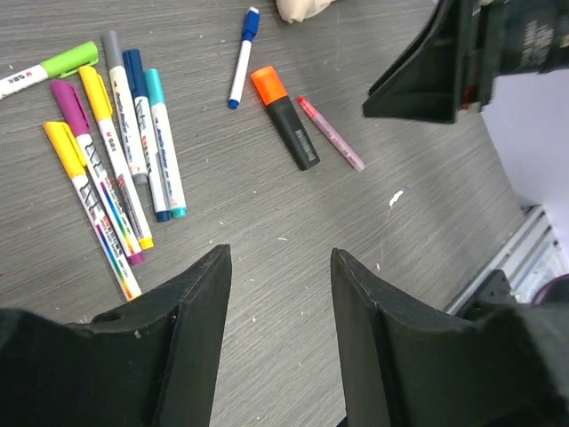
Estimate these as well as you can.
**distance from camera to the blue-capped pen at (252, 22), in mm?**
approximately 340 mm

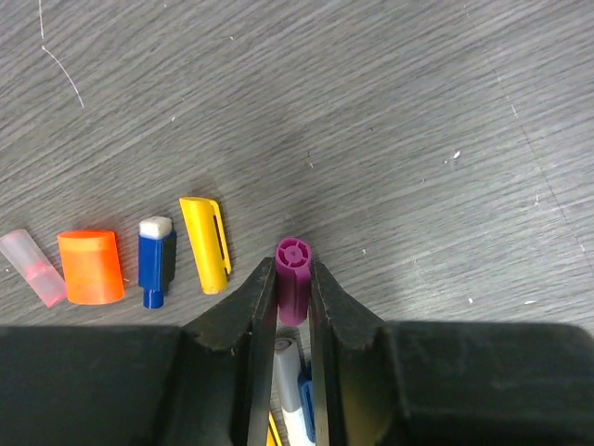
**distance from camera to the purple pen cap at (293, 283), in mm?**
approximately 128 mm

